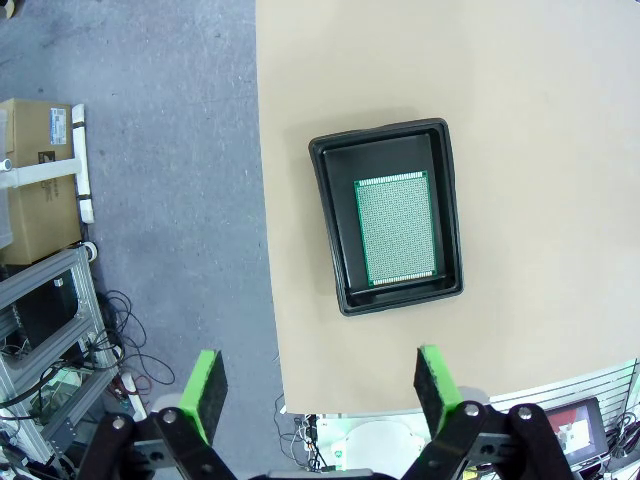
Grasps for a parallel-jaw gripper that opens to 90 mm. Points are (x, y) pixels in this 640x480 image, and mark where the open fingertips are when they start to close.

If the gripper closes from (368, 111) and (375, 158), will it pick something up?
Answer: Yes

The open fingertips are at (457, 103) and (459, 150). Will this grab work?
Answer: No

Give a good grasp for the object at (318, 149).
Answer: [[429, 210], [459, 205]]

